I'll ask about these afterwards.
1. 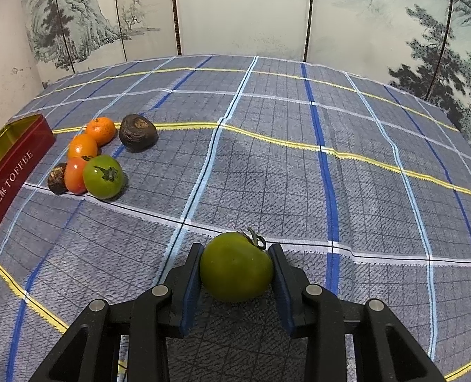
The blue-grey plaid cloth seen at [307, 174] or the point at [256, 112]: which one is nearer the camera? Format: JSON {"result": "blue-grey plaid cloth seen at [307, 174]"}
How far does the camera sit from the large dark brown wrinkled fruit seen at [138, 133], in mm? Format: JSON {"result_mm": 187}
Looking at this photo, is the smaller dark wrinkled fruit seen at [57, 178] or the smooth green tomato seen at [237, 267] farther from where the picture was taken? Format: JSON {"result": "smaller dark wrinkled fruit"}
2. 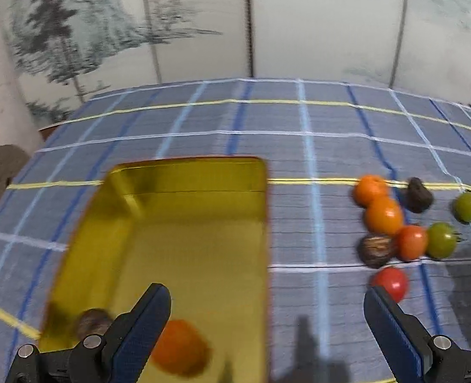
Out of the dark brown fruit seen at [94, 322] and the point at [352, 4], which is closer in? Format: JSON {"result": "dark brown fruit seen at [94, 322]"}
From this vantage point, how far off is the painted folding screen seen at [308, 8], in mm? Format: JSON {"result_mm": 651}
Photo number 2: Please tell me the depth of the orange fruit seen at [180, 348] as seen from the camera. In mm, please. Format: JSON {"result_mm": 150}
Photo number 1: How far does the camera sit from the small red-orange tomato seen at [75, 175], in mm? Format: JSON {"result_mm": 149}
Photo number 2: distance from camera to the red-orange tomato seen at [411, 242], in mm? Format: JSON {"result_mm": 191}
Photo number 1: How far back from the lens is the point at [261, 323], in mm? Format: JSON {"result_mm": 104}
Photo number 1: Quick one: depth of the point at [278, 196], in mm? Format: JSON {"result_mm": 160}
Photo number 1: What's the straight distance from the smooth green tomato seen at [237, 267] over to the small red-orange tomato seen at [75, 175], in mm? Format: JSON {"result_mm": 159}
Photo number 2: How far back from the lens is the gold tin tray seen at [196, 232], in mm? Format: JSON {"result_mm": 259}
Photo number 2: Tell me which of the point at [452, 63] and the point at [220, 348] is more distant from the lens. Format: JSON {"result": "point at [452, 63]"}
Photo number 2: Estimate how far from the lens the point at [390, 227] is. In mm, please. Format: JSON {"result_mm": 210}
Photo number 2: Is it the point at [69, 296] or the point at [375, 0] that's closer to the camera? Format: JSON {"result": "point at [69, 296]"}
